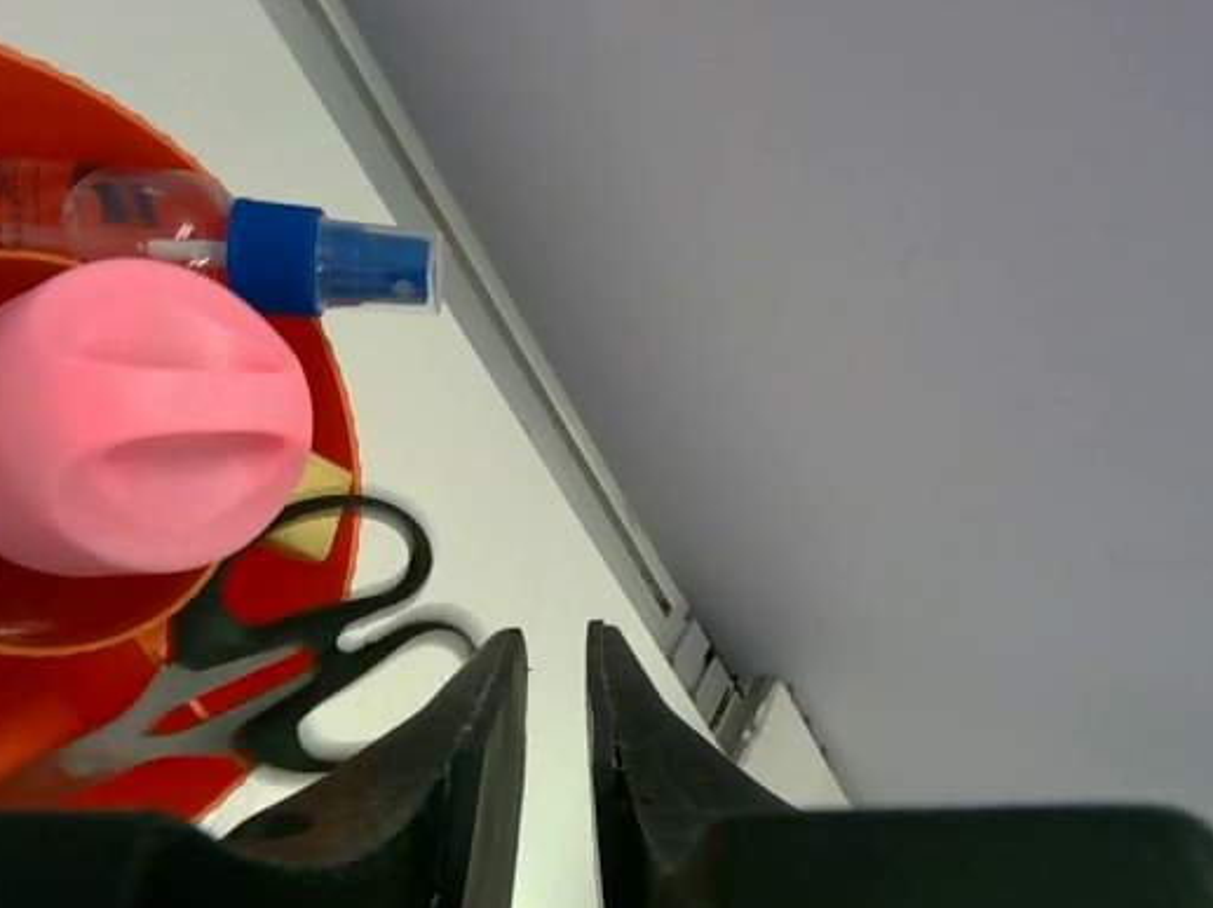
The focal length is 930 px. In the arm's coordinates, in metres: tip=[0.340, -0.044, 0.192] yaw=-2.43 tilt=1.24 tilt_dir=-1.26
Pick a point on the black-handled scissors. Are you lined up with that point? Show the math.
Black-handled scissors: at (217, 646)
Going straight down, the gripper lands at: (304, 665)
Error right in the image ≈ -0.017 m
Error up in the image ≈ 0.003 m
Image right, in the arm's axes = (cos(yaw), sin(yaw)) = (cos(-2.43), sin(-2.43)) = (-0.757, -0.653)
Image up, in the arm's axes = (-sin(yaw), cos(yaw)) = (0.653, -0.757)
Move = error right * image right + error up * image up = -0.017 * (-0.757, -0.653) + 0.003 * (0.653, -0.757) = (0.015, 0.009) m
New position = tip + move = (0.340, -0.044) + (0.015, 0.009) = (0.355, -0.035) m
Distance to move = sqrt(0.015^2 + 0.009^2) = 0.017 m
Lined up (within 0.02 m)? 0.017 < 0.02, so yes
